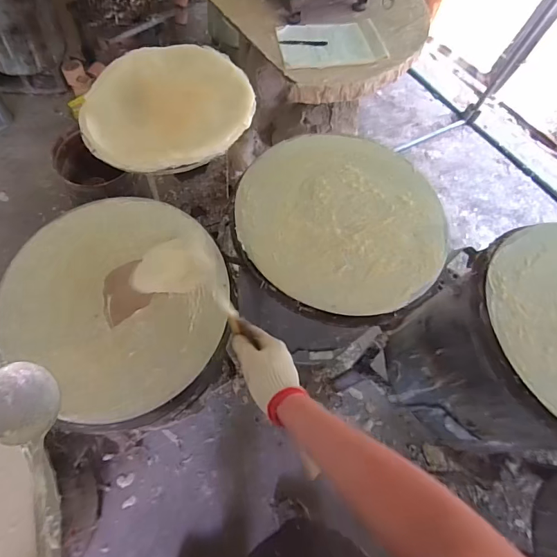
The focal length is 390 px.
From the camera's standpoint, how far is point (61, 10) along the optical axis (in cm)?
174.9

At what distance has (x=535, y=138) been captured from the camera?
7.180 ft

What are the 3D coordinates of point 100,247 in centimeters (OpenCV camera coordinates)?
(-32.6, -5.8, 67.8)

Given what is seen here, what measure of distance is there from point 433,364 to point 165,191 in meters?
0.737

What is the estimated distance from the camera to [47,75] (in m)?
1.849

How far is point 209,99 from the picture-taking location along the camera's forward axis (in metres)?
0.809

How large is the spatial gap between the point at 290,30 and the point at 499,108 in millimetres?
1663

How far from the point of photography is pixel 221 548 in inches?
49.91

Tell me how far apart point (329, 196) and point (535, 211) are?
1.552 meters

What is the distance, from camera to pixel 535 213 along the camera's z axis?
6.257ft

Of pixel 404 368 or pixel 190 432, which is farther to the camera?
pixel 190 432

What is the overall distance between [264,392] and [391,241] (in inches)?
14.69

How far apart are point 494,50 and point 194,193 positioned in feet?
7.140

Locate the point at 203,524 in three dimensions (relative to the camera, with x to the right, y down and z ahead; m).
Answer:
(-0.238, 0.715, 1.284)

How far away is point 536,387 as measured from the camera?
691mm

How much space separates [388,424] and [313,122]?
109.0 cm

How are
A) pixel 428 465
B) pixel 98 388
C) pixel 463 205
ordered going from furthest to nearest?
pixel 463 205 → pixel 428 465 → pixel 98 388

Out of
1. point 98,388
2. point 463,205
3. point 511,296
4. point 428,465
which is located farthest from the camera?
point 463,205

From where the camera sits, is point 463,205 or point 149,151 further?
point 463,205

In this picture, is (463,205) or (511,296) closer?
(511,296)

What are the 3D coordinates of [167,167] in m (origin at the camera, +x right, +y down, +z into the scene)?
(-0.231, -0.229, 0.761)

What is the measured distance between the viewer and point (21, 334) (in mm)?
602

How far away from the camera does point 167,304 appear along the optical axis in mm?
661
